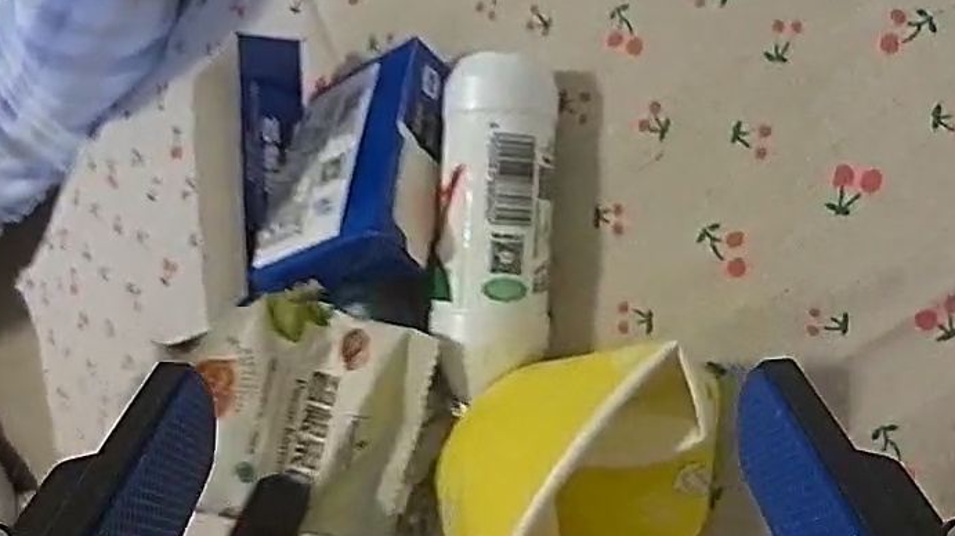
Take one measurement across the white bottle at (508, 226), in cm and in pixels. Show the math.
Actual size ≈ 3.4 cm
Opposite edges: (441, 224), (552, 228)
Apparent size = √((552 − 441)² + (228 − 224)²) = 111 px
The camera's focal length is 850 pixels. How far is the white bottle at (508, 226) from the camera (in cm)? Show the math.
Depth = focal length × actual size / apparent size = 850 × 3.4 / 111 = 26.0 cm
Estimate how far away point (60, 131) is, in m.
0.553
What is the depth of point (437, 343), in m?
0.259
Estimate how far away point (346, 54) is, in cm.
35.9
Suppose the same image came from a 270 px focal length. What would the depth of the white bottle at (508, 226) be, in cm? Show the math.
Depth = focal length × actual size / apparent size = 270 × 3.4 / 111 = 8.3 cm
